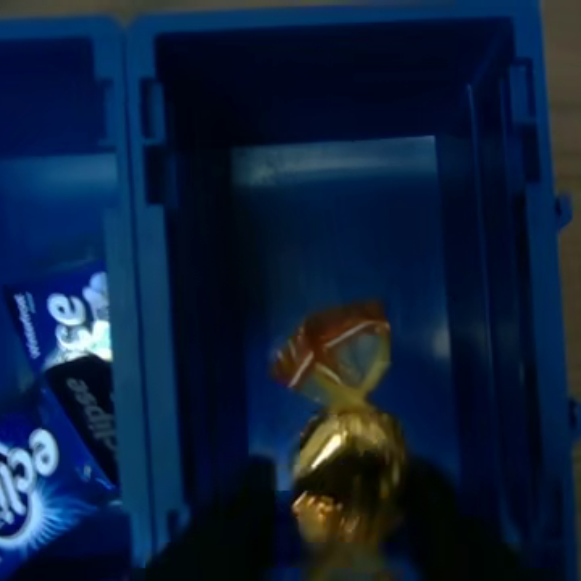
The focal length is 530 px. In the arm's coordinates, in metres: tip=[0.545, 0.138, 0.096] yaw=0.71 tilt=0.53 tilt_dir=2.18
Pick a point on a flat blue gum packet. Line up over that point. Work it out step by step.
Flat blue gum packet: pixel (47, 436)
Going straight down, the gripper lands at: (350, 457)
Offset right in the picture ≈ -0.081 m
Offset up in the picture ≈ -0.010 m, after correcting for the viewing angle (in raw pixels, the point is above the landing spot)
Picture right, in the arm's axes = (cos(yaw), sin(yaw)) = (cos(0.71), sin(0.71)) = (0.758, 0.652)
Picture up, in the arm's axes = (-sin(yaw), cos(yaw)) = (-0.652, 0.758)
Move = offset right × picture right + offset up × picture up = -0.081 × (0.758, 0.652) + (-0.010) × (-0.652, 0.758) = (-0.055, -0.060) m
Goal = tip + move = (0.545, 0.138) + (-0.055, -0.060) = (0.490, 0.078) m
Distance to move = √((-0.055)² + (-0.060)²) = 0.081 m
Lined up to begin with (within 0.02 m)? 0.081 ≥ 0.02, so no
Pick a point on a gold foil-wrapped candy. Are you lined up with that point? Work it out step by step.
Gold foil-wrapped candy: pixel (351, 460)
Going straight down, the gripper lands at: (350, 457)
Offset right in the picture ≈ -0.001 m
Offset up in the picture ≈ 0.005 m
Picture right, in the arm's axes = (cos(yaw), sin(yaw)) = (cos(0.71), sin(0.71)) = (0.758, 0.652)
Picture up, in the arm's axes = (-sin(yaw), cos(yaw)) = (-0.652, 0.758)
Move = offset right × picture right + offset up × picture up = -0.001 × (0.758, 0.652) + 0.005 × (-0.652, 0.758) = (-0.004, 0.003) m
Goal = tip + move = (0.545, 0.138) + (-0.004, 0.003) = (0.541, 0.141) m
Distance to move = √((-0.004)² + 0.003²) = 0.005 m
Lined up (within 0.02 m)? 0.005 < 0.02, so yes
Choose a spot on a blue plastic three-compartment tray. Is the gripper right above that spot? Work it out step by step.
Blue plastic three-compartment tray: pixel (530, 291)
Going straight down, the gripper lands at: (350, 457)
Offset right in the picture ≈ 0.044 m
Offset up in the picture ≈ 0.035 m
Picture right, in the arm's axes = (cos(yaw), sin(yaw)) = (cos(0.71), sin(0.71)) = (0.758, 0.652)
Picture up, in the arm's axes = (-sin(yaw), cos(yaw)) = (-0.652, 0.758)
Move = offset right × picture right + offset up × picture up = 0.044 × (0.758, 0.652) + 0.035 × (-0.652, 0.758) = (0.011, 0.055) m
Goal = tip + move = (0.545, 0.138) + (0.011, 0.055) = (0.556, 0.193) m
Distance to move = √(0.011² + 0.055²) = 0.056 m
Lined up (within 0.02 m)? 0.056 ≥ 0.02, so no
